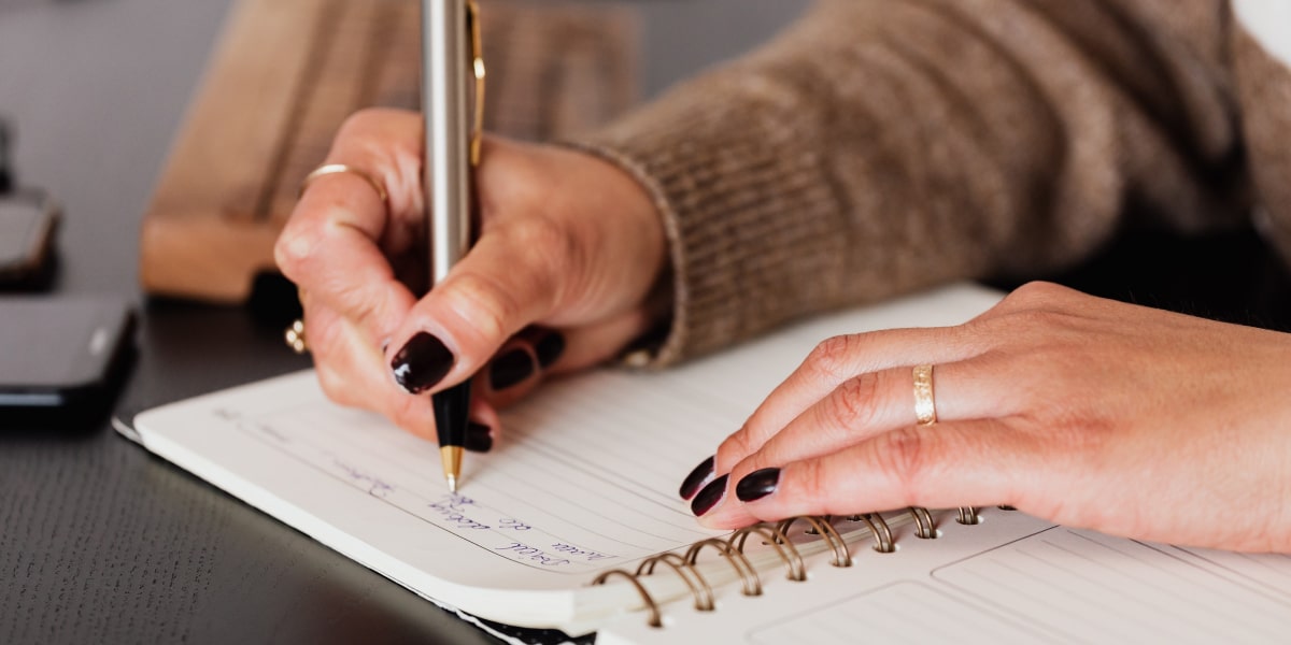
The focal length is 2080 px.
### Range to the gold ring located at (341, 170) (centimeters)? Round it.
about 50 centimetres

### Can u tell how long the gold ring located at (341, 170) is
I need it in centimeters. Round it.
about 2 centimetres

